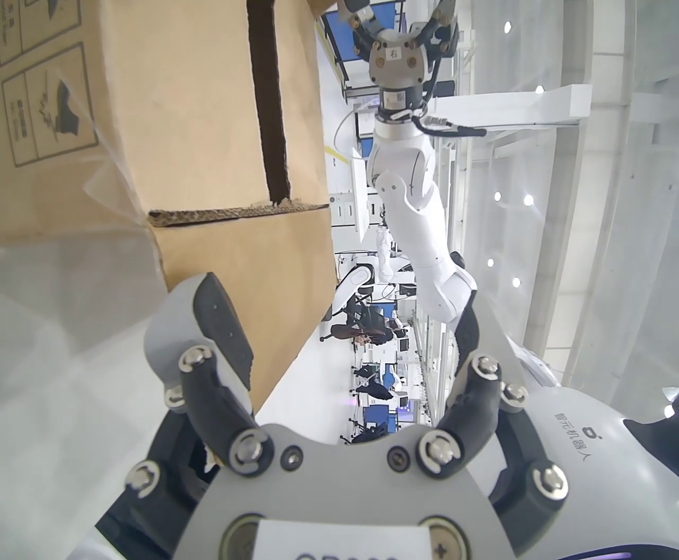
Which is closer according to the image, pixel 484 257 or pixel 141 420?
pixel 141 420

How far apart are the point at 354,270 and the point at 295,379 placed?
1195mm

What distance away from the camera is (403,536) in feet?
0.14

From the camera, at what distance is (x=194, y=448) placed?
0.236ft

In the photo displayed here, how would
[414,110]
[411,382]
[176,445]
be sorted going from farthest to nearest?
1. [411,382]
2. [414,110]
3. [176,445]

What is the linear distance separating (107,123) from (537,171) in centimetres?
656.0

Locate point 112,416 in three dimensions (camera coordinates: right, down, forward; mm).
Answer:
(-211, 123, 215)

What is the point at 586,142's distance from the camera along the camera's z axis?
3.83 metres

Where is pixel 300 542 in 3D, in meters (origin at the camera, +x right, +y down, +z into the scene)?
(-0.008, 0.047, 0.043)

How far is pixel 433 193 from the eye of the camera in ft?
1.33

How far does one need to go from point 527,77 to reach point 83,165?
6567 mm

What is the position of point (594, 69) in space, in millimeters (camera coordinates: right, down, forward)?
(3826, -3253, 3371)

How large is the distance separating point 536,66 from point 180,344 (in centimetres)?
650.0

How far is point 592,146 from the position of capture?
383.0cm

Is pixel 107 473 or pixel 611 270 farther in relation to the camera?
pixel 611 270

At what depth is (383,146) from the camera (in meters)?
0.36

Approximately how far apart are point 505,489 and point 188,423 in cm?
9.0

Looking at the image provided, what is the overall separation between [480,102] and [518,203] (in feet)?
7.48

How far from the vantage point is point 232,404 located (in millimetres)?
69

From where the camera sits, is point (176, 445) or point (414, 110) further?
point (414, 110)

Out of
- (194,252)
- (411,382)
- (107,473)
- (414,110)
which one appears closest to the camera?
(194,252)

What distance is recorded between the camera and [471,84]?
5277mm

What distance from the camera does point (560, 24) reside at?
3.49m
